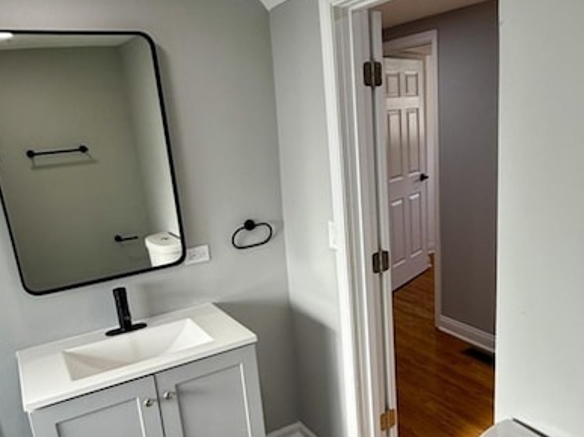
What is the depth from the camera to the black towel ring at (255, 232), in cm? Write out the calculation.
Opposite edges: (231, 234), (274, 234)
True size parallel to the image plane ≈ 18.9 cm
Apparent size = 274 − 231 = 43 px
Focal length ≈ 520 px
Depth = focal length × true size / apparent size = 520 × 18.9 / 43 = 228.6 cm
